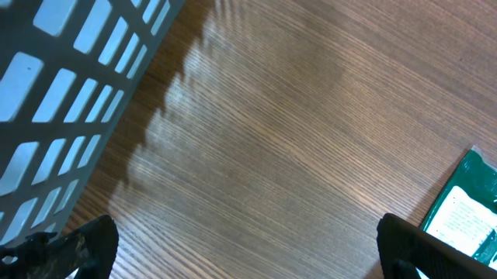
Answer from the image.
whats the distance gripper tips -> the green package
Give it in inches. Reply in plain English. 10.4 in from the fingertips.
